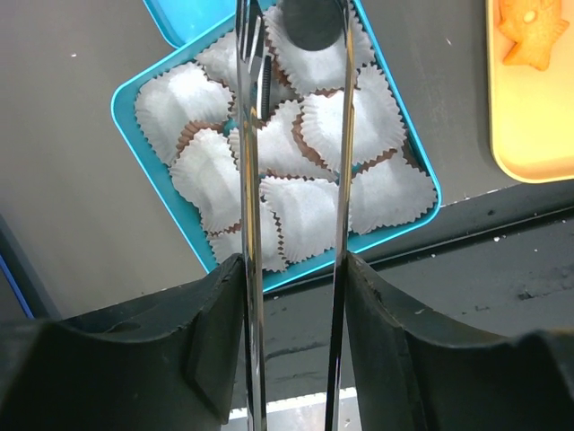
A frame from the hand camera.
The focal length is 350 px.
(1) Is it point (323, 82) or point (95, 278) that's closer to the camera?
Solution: point (323, 82)
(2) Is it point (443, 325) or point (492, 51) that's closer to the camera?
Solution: point (443, 325)
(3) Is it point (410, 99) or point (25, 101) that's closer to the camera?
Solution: point (410, 99)
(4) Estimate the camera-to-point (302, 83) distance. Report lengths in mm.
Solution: 257 mm
